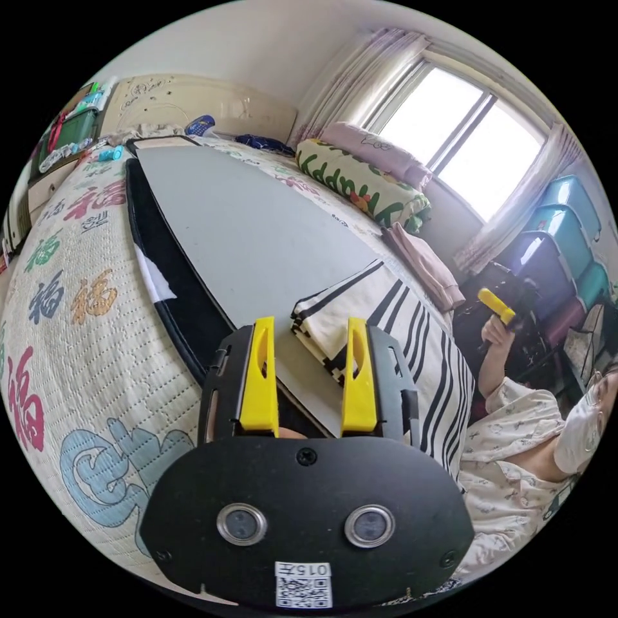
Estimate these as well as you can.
At what distance from the camera does the spot at (179, 297) appear, in cm? Round it.
22 cm.
How far is the spot at (396, 324) away from the spot at (270, 179), in cm? Round it.
92 cm.
Work out how far the spot at (270, 179) is from the camera's viewpoint. Report lengths in cm. Round it.
77 cm.
What's the distance to the spot at (295, 371) from the camera position, in cm? Round it.
24 cm.
Distance of the spot at (311, 167) from the lens, in cm? Round it.
138 cm.
How far away from the viewer does the spot at (396, 324) sit, in cm? Round it.
35 cm.
Please verify whether the lens is less than 10 cm from the spot at (285, 355). Write 1 for yes and 0 for no.
0
How far into the scene is the spot at (358, 299), counting from the camera, in cm? Round it.
34 cm.
